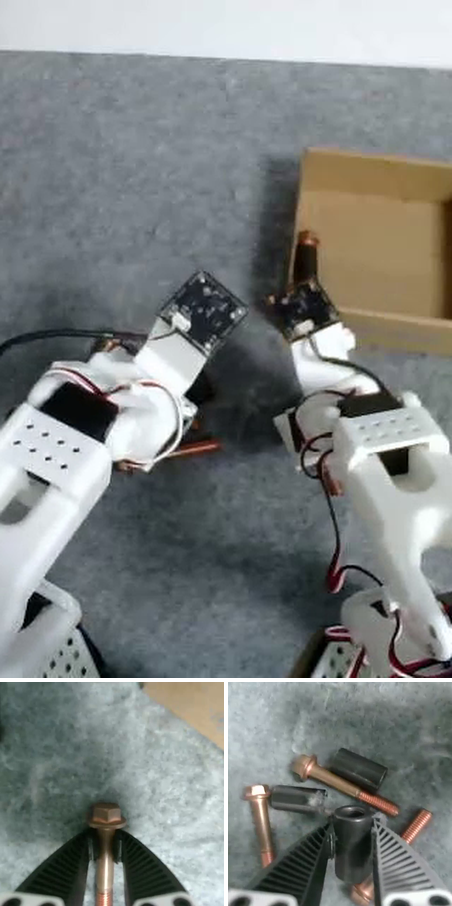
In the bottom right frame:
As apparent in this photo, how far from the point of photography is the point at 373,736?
158 millimetres

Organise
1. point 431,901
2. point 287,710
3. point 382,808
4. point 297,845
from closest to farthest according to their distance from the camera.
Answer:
point 431,901 → point 297,845 → point 382,808 → point 287,710

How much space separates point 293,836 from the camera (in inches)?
6.63

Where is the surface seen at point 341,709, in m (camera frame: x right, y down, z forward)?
(0.001, -0.058, 0.163)

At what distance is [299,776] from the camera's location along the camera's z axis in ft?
0.514

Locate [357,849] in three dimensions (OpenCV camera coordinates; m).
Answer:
(0.009, 0.028, 0.121)

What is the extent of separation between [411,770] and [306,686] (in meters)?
0.094

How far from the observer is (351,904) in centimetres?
15.9

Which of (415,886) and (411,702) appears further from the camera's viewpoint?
(411,702)

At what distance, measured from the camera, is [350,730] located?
0.530 ft

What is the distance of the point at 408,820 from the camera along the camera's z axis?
0.153 m

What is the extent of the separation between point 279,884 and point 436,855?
105mm

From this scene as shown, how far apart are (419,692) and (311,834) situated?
11.5cm

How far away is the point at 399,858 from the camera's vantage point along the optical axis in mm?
95

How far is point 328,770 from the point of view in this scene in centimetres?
15.6

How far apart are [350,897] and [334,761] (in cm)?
9.1

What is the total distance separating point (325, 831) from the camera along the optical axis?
4.77 inches

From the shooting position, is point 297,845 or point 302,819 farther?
point 302,819

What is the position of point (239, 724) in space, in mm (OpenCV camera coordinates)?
(-75, -52, 179)

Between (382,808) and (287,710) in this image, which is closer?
(382,808)

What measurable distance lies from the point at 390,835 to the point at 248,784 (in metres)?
0.115

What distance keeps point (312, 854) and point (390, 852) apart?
0.111 ft

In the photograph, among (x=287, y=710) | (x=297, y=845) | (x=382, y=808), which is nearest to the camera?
(x=297, y=845)
